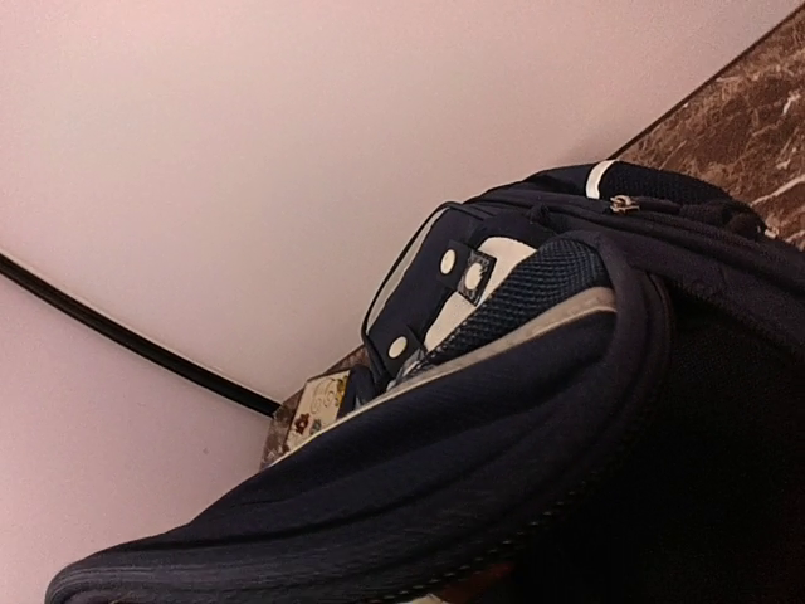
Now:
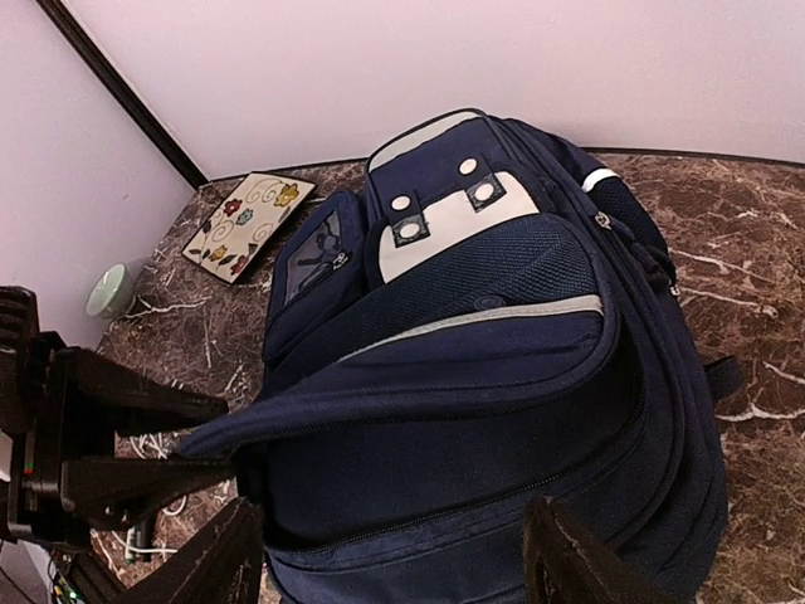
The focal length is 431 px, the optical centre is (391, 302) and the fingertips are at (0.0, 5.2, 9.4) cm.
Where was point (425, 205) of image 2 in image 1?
[424, 334]
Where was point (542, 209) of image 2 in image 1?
[539, 244]
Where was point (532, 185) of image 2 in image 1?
[519, 229]
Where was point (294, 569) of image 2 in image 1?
out of view
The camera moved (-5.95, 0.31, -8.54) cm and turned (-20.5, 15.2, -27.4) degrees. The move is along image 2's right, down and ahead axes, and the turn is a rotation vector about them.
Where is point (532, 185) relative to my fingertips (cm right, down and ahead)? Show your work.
In image 1: (519, 229)
Lens distortion: too large to triangulate
Depth ~ 26.9 cm
Right of the camera ~ 9.4 cm
Down from the camera ~ -7.8 cm
Offset = (right, down, depth) - fingertips = (9.4, -7.8, 26.9) - (0.0, 5.2, 9.4) = (9.4, -13.0, 17.5) cm
Between the fingers? no
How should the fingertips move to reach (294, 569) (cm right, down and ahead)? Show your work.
In image 1: out of view, so can't triangulate
Depth ~ 19.2 cm
Right of the camera ~ -5.0 cm
Down from the camera ~ 13.9 cm
Offset = (right, down, depth) - fingertips = (-5.0, 13.9, 19.2) - (0.0, 5.2, 9.4) = (-5.0, 8.7, 9.8) cm
Between the fingers? no
